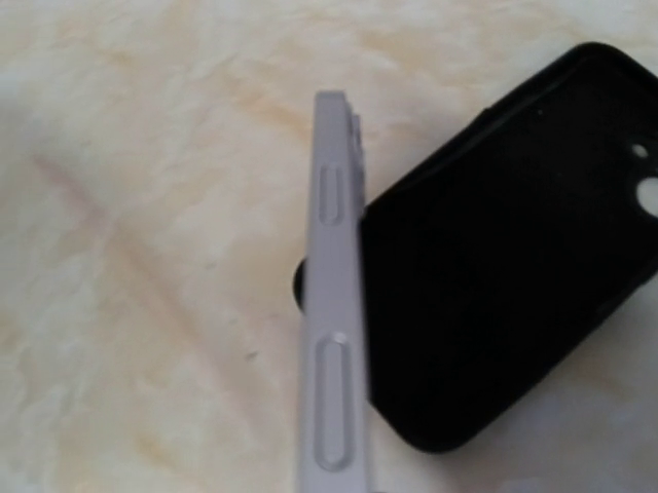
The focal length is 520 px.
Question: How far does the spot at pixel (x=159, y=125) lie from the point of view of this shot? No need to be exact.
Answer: 0.21 metres or so.

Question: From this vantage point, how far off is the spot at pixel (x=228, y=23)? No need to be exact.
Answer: That's 0.23 metres.

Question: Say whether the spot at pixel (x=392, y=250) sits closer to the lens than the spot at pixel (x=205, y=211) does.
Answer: Yes

